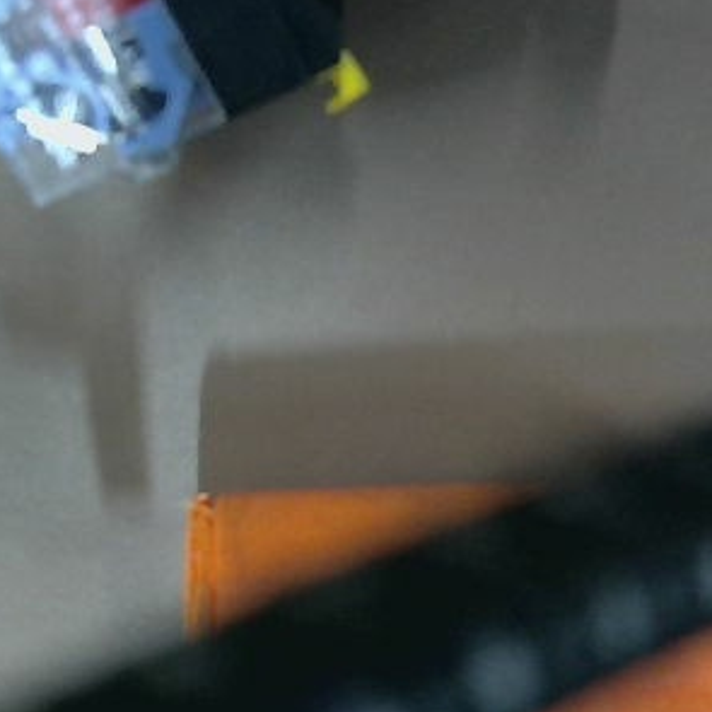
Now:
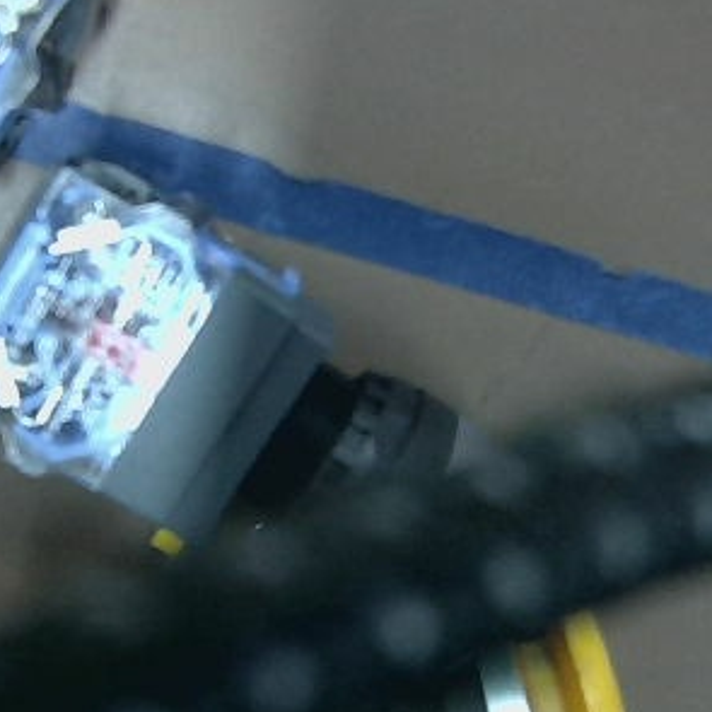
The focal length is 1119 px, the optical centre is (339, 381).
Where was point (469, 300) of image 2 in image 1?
out of view
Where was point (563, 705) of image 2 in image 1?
out of view
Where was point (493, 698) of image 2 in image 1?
out of view
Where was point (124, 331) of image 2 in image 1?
out of view
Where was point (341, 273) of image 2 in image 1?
out of view
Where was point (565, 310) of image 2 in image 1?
out of view
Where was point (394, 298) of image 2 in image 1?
out of view
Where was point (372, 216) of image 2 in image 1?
out of view
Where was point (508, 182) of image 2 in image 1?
out of view
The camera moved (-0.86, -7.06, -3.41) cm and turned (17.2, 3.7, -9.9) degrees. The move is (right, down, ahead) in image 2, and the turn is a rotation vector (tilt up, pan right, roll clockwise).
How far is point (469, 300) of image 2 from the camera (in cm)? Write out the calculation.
Match in image 1: out of view, so can't triangulate
Estimated depth ≈ 16.8 cm
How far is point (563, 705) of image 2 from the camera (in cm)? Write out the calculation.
Match in image 1: out of view, so can't triangulate
Estimated depth ≈ 15.1 cm
